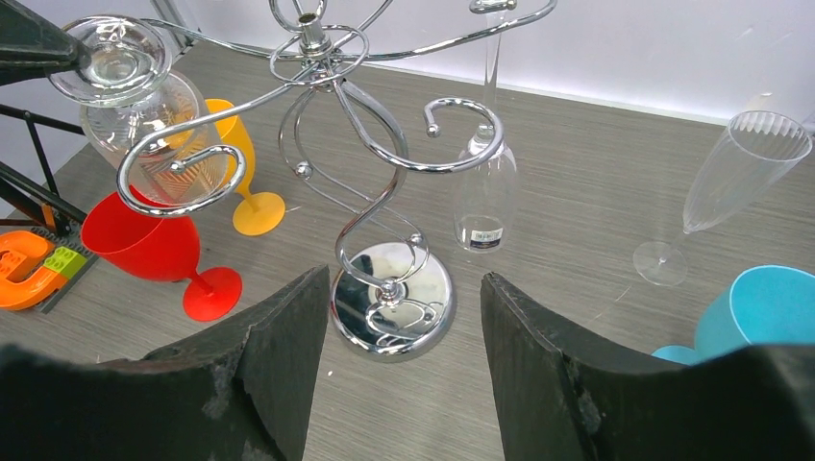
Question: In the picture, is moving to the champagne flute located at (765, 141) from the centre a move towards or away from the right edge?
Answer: Towards

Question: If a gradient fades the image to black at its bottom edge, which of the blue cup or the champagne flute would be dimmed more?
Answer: The blue cup

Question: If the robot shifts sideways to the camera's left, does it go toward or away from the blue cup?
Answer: Away from

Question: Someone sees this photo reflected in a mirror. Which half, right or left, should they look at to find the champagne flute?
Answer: Left

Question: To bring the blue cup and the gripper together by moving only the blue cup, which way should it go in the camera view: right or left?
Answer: Left

